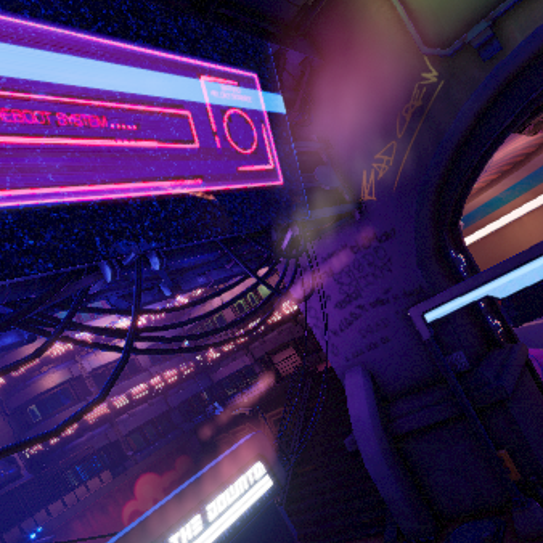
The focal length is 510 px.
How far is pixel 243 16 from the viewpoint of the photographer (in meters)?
13.1

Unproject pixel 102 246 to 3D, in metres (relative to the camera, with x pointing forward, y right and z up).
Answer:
(8.21, -2.65, 0.33)

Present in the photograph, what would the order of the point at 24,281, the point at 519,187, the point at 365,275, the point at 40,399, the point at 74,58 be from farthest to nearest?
the point at 519,187 > the point at 40,399 > the point at 365,275 > the point at 74,58 > the point at 24,281

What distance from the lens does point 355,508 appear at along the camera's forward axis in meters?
20.0

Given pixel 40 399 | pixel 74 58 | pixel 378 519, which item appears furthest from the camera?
pixel 40 399

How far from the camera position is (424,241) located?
1717 centimetres

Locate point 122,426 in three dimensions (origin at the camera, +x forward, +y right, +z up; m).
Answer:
(32.03, -9.59, -10.12)

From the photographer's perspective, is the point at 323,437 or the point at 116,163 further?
the point at 323,437

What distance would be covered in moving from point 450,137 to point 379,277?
4.61 metres

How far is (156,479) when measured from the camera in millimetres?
31608

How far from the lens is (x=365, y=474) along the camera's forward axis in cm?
2089

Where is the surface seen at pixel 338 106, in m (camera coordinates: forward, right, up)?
(17.01, 2.08, 4.96)

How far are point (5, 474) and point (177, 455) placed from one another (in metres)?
11.3

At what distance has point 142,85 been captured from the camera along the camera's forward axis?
31.9ft

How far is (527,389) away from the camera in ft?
56.6

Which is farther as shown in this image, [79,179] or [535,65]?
[535,65]

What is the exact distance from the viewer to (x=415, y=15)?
1482cm

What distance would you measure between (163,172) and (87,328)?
3.11 meters

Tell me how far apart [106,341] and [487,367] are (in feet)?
86.8

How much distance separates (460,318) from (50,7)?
13940mm

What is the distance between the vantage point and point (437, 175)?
17.1 m

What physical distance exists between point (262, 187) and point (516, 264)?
657 centimetres

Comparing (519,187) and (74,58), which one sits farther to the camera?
(519,187)
